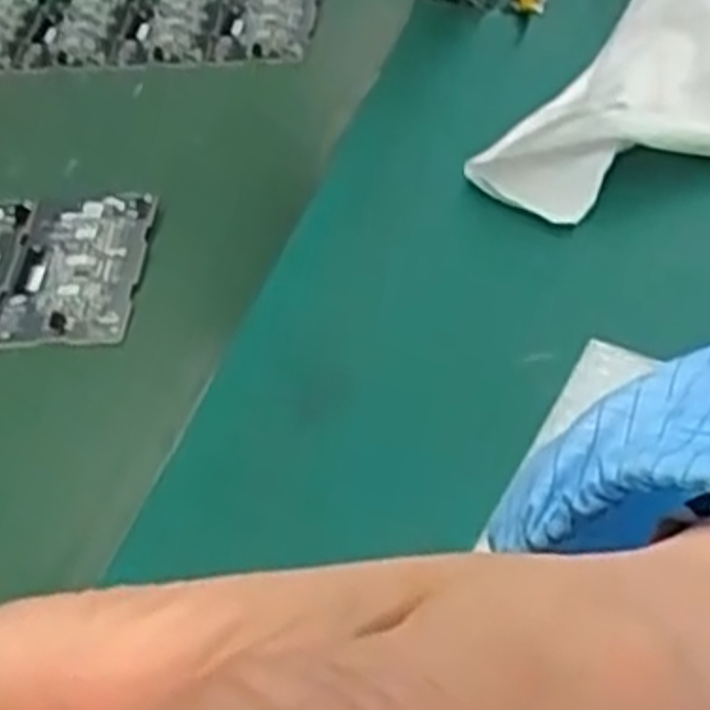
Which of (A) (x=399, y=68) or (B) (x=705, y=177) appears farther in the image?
(A) (x=399, y=68)

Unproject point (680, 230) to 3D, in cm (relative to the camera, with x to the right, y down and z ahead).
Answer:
(13.7, -5.3, 49.8)

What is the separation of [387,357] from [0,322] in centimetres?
15.9

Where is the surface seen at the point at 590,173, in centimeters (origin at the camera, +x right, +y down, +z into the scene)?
(9.8, -7.5, 49.1)

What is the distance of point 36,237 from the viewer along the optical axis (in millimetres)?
527

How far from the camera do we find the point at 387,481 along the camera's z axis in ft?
1.558

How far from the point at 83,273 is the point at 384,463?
0.500ft

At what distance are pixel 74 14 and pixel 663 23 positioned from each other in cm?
35.9

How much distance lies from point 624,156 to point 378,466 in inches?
6.70

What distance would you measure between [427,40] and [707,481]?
0.490 metres

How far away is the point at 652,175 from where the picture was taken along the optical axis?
0.507m

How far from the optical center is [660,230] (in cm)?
49.6

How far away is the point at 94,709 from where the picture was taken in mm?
92

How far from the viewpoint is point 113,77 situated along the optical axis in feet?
2.173

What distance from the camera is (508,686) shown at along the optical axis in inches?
3.23

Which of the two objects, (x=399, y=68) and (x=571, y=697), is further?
(x=399, y=68)

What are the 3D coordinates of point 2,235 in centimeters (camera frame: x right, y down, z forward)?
(-15.9, -5.4, 52.7)

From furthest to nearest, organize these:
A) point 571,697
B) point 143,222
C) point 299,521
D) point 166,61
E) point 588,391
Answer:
point 166,61 > point 143,222 > point 299,521 > point 588,391 > point 571,697

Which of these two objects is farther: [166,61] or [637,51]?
[166,61]

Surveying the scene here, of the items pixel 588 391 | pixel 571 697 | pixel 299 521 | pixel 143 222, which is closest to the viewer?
pixel 571 697

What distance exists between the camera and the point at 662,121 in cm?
50.8

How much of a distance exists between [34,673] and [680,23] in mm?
541

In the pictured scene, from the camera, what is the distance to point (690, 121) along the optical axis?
0.515 metres
